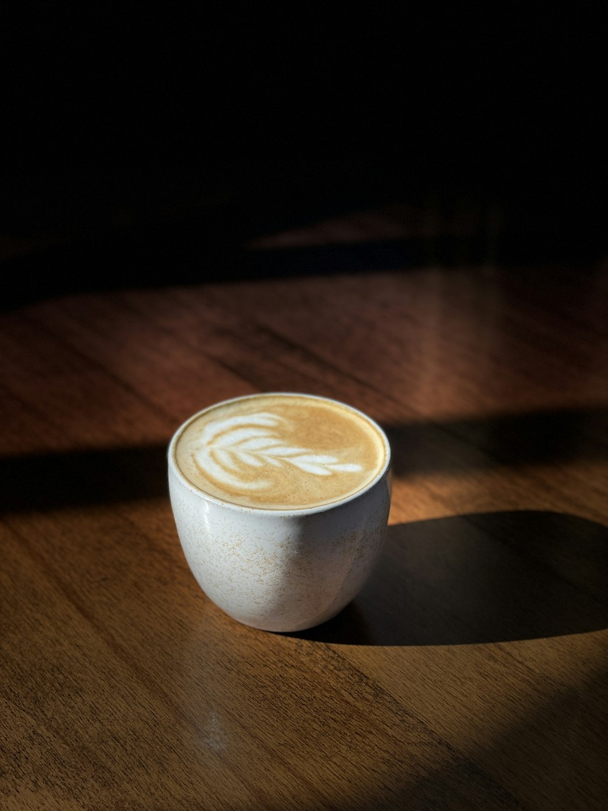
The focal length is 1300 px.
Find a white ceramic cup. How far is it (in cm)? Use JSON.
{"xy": [281, 549], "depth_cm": 49.6}
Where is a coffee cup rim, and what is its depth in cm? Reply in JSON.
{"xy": [267, 510], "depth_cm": 49.2}
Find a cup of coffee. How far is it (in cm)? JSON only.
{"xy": [281, 505], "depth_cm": 49.9}
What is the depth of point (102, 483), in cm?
64.3
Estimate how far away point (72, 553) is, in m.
0.591
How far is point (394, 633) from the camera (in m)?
0.543
